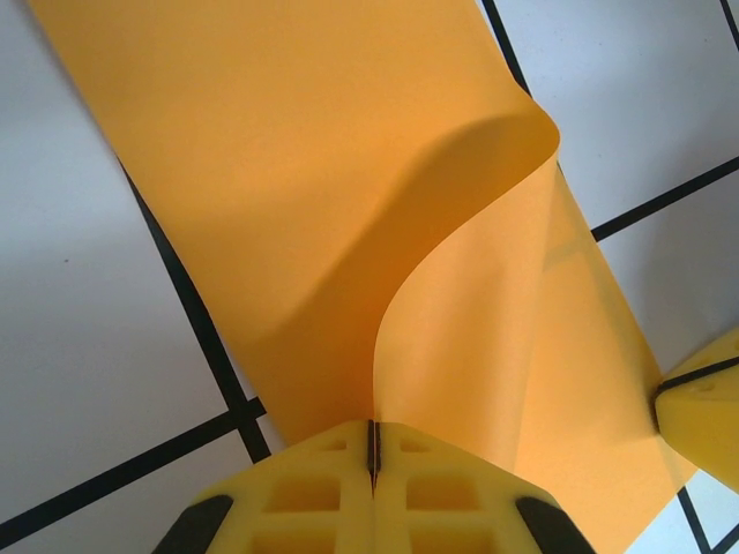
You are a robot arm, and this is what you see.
<question>Estimate the real-world distance between the point at x=588, y=254 and the point at x=588, y=372. Report lengths in inches. Format: JSON</question>
<answer>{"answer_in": 1.3}</answer>
<question>For this image, determine the depth of the point at x=588, y=372. Report lengths in inches. Format: JSON</question>
<answer>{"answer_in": 4.8}</answer>
<question>checking depth order, the point at x=588, y=254 or the point at x=479, y=339 nearer the camera? Format: JSON</question>
<answer>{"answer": "point at x=479, y=339"}</answer>
<question>How far into the scene is the point at x=575, y=433, counting from the camera? Report lengths in inches. Format: JSON</question>
<answer>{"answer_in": 4.7}</answer>
